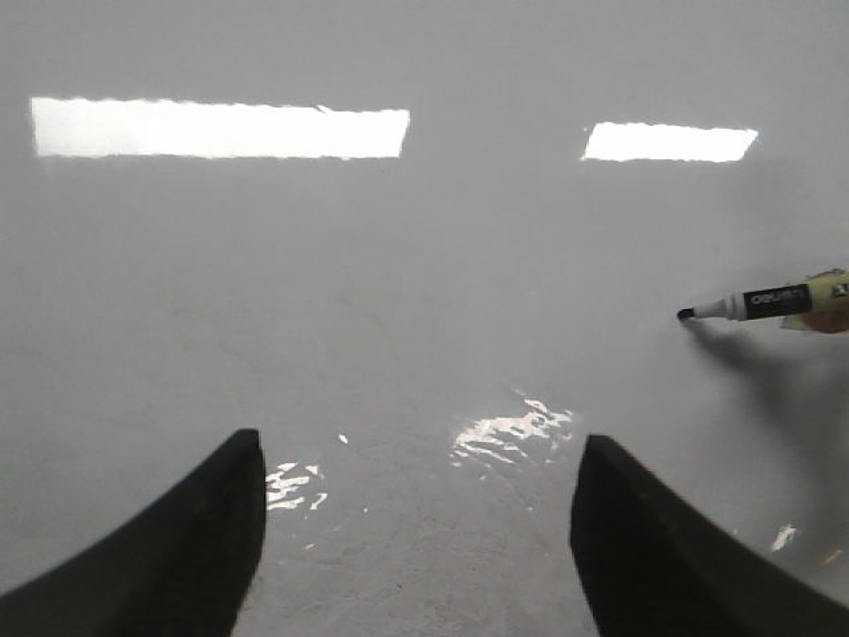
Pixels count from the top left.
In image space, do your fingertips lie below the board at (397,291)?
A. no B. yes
B.
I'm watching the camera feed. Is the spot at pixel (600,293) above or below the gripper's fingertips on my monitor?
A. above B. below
A.
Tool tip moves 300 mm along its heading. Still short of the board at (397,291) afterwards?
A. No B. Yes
A.
